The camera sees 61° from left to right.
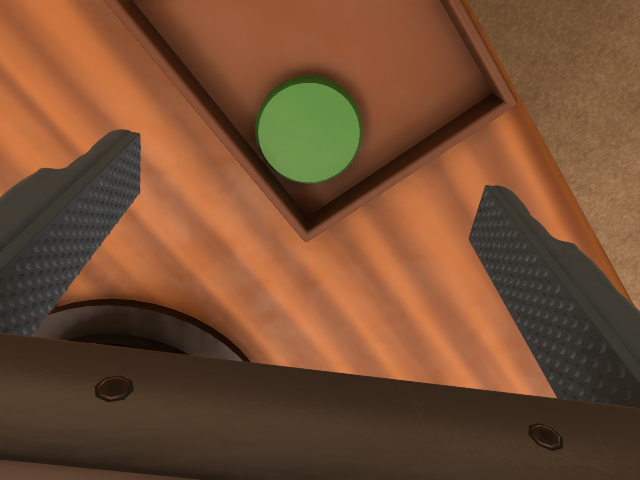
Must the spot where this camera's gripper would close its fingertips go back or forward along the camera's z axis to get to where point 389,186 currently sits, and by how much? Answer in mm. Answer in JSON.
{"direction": "forward", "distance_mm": 97}

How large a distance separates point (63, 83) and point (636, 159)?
112.7 centimetres

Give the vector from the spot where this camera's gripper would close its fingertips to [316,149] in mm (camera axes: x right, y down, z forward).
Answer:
(1, -31, 96)

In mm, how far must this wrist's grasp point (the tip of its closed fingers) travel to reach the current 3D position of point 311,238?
113

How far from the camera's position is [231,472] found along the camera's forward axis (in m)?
0.063

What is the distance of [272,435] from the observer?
68 millimetres

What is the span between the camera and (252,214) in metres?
0.338

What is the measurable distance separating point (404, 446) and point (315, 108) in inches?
9.63

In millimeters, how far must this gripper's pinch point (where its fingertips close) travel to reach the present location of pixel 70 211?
93

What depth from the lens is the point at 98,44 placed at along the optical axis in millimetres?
292

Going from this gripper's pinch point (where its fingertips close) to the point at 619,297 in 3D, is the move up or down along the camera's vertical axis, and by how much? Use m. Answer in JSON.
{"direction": "down", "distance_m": 0.034}

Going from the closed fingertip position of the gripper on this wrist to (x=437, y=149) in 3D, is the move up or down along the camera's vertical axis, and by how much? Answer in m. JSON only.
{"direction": "up", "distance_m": 0.030}

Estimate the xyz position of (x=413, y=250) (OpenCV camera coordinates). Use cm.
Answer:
(6.0, 0.7, 35.1)

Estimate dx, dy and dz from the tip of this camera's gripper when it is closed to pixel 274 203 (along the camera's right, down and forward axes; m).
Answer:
(-0.023, -0.001, 0.101)

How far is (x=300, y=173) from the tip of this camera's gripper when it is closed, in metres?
0.105

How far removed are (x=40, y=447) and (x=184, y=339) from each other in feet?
1.037

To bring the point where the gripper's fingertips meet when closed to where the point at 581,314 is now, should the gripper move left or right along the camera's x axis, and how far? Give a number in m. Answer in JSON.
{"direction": "right", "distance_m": 0.066}

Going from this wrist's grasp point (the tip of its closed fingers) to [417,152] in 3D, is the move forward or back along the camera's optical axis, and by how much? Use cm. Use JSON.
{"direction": "forward", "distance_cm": 9.7}

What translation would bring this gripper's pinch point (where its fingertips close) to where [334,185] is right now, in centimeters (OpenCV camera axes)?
(1.2, -1.3, 11.9)

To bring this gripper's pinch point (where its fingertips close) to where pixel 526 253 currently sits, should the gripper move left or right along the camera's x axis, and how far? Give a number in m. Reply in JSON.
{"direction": "right", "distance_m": 0.065}
